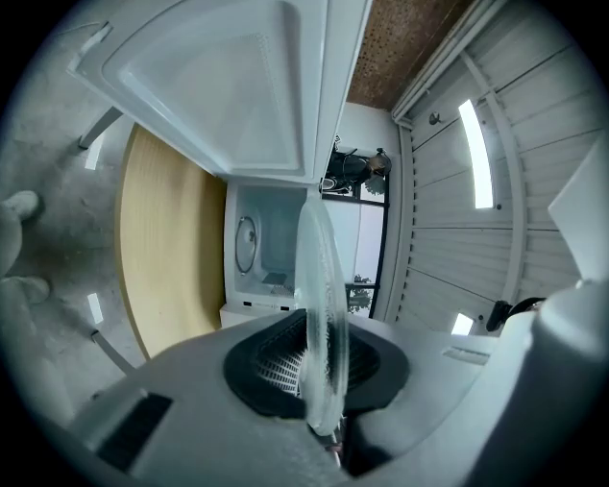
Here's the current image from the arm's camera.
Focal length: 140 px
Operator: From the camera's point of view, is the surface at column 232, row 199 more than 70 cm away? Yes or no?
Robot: no
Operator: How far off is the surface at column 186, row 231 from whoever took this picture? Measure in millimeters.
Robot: 235 mm
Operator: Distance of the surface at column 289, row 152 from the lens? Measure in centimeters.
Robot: 20.0 cm
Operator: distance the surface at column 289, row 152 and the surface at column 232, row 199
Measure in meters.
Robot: 0.202 m
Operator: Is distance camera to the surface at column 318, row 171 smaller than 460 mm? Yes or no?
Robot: yes
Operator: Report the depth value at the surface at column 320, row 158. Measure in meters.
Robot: 0.209 m
